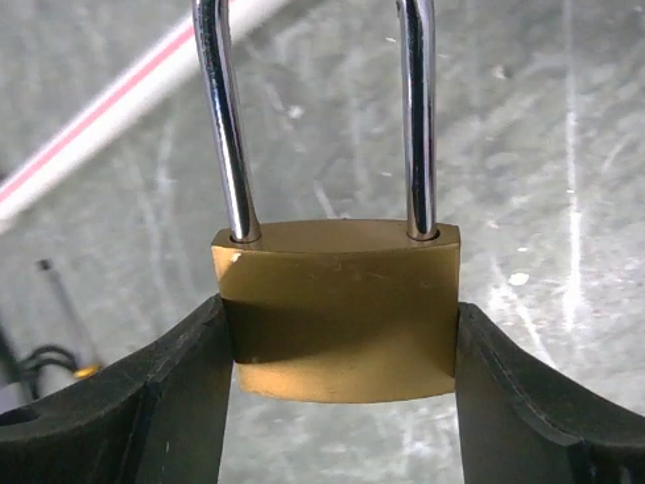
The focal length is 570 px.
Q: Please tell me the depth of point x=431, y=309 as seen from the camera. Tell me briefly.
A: Point x=431, y=309 is at a depth of 13.5 cm.
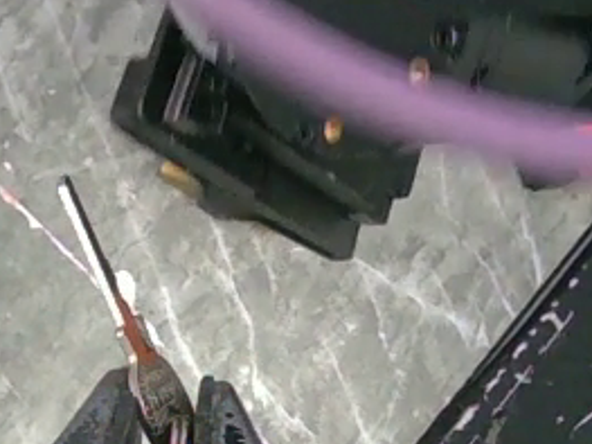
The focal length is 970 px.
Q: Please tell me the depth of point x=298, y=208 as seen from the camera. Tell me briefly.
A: Point x=298, y=208 is at a depth of 31.0 cm.
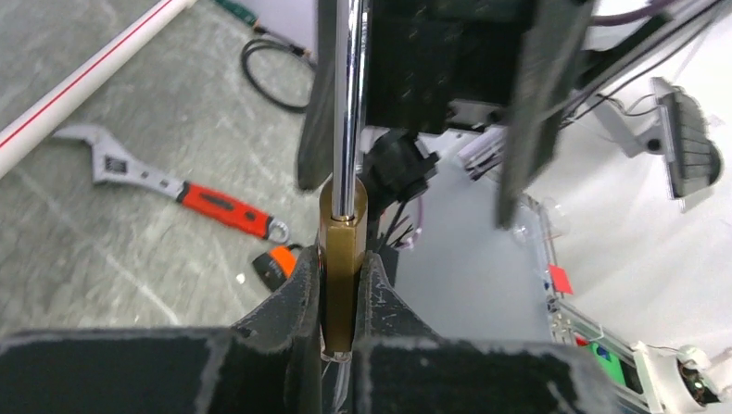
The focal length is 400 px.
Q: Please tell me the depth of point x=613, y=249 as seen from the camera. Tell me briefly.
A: Point x=613, y=249 is at a depth of 141.6 cm.
